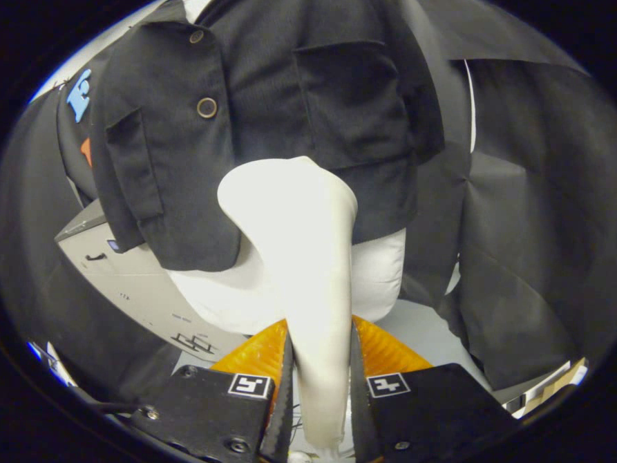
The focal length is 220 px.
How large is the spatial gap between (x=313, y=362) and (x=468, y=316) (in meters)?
1.012

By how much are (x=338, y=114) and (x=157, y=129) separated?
182mm

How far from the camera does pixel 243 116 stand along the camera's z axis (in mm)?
165

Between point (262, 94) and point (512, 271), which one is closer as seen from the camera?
point (262, 94)

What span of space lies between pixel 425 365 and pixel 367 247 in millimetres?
153

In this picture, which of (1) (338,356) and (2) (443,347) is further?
(2) (443,347)

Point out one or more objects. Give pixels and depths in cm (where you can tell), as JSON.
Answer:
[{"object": "black jacket", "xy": [263, 116], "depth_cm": 16.6}, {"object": "chest pocket", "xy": [346, 95], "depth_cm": 15.4}, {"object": "white garment steamer", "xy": [301, 253], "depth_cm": 12.1}, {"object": "white mannequin torso", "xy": [374, 268], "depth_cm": 22.8}, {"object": "grey box", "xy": [132, 282]}]

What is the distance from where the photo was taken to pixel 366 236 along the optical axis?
0.205m

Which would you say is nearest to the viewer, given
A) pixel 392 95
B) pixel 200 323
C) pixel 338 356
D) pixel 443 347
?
pixel 338 356

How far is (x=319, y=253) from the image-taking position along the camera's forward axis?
121 millimetres

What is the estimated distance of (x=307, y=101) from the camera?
16.0cm

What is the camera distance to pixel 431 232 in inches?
29.36

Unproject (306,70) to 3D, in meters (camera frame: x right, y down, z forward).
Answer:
(-0.006, -0.160, 0.143)

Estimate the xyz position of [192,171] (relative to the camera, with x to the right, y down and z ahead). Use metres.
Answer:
(-0.110, -0.064, 0.181)

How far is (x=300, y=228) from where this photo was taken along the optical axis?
0.409 feet

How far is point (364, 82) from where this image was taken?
14.7 cm

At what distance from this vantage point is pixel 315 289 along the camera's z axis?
0.115 m

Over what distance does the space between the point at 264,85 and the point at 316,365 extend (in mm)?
239
